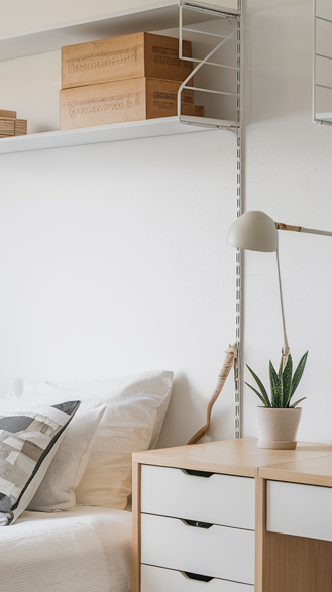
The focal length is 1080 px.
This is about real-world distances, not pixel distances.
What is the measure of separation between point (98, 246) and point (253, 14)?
0.90 metres

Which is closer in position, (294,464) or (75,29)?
(294,464)

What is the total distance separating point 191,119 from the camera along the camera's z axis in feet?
9.73

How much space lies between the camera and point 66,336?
3675 mm

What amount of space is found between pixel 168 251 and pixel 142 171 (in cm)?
28

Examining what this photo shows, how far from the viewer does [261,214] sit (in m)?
2.70

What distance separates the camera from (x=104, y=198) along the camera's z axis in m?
3.55

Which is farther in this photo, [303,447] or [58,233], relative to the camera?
[58,233]

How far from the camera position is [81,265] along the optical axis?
3632mm

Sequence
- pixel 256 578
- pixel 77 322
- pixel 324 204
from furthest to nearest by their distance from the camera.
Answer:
pixel 77 322
pixel 324 204
pixel 256 578

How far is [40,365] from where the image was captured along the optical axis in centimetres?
375

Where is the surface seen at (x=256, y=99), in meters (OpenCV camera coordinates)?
(0.26, -0.56, 3.15)

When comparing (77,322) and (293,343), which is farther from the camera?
(77,322)

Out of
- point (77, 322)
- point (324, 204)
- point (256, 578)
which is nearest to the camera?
point (256, 578)

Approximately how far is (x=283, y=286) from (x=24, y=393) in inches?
39.2

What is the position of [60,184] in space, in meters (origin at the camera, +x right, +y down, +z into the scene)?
(-0.36, -0.38, 3.70)

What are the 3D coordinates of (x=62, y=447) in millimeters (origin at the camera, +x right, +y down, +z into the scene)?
(-299, 435, 3083)

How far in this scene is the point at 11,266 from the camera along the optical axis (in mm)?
3874

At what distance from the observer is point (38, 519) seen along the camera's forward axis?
2.90 metres

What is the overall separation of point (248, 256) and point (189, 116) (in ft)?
1.46

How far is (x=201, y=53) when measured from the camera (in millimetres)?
3269

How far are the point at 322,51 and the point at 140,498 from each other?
4.25 ft

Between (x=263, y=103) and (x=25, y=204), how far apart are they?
1.06 metres
